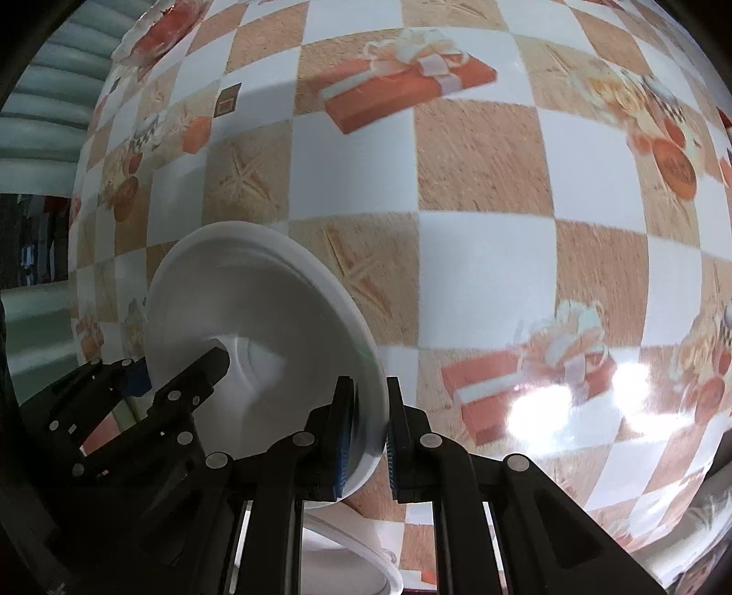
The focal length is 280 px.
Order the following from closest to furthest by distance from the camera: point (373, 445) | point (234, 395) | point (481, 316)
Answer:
point (373, 445) < point (481, 316) < point (234, 395)

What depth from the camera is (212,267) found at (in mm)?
119

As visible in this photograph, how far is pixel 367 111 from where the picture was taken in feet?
0.382

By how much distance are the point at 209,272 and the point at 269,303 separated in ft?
0.119

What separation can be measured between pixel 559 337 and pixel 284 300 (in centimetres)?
13.8

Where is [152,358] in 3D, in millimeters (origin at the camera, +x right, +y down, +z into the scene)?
(-121, 28, 122)

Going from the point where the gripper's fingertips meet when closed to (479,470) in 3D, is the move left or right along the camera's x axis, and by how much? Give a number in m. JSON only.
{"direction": "right", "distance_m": 0.030}

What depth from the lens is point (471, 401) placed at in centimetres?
12.5

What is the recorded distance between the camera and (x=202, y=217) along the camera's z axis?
14.3 centimetres

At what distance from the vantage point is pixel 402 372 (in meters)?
0.130

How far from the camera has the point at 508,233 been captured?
112 millimetres

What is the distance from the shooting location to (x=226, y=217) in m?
0.139

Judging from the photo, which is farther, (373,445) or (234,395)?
(234,395)

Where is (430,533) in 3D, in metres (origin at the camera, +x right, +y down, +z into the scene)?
(0.041, 0.150, 0.141)

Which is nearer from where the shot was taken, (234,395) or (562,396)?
(562,396)

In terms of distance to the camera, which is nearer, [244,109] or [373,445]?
[373,445]

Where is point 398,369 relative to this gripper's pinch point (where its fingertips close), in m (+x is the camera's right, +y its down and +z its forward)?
(0.013, -0.008, 0.001)

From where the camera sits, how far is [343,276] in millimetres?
130

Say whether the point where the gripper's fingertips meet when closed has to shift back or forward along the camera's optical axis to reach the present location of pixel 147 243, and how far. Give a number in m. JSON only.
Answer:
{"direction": "forward", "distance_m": 0.027}

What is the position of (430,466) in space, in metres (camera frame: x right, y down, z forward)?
(0.017, 0.044, 0.069)

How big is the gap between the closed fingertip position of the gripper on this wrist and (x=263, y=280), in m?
0.073

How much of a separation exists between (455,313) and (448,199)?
5.1 centimetres

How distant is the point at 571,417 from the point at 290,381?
0.160 metres

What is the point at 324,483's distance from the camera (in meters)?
0.065

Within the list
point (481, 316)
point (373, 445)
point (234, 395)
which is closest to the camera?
point (373, 445)

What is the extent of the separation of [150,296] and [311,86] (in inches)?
5.57

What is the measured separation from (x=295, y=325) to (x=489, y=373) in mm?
101
